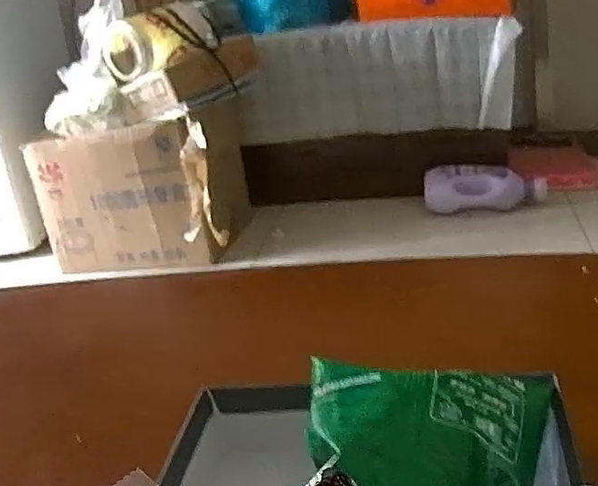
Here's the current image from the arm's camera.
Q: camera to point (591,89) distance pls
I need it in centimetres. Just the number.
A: 207.7
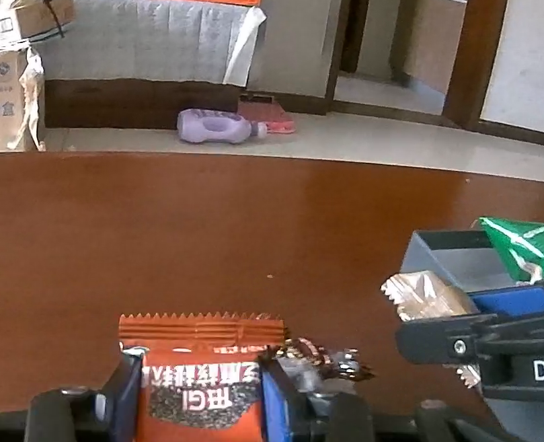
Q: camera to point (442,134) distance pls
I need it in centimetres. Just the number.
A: 260.9
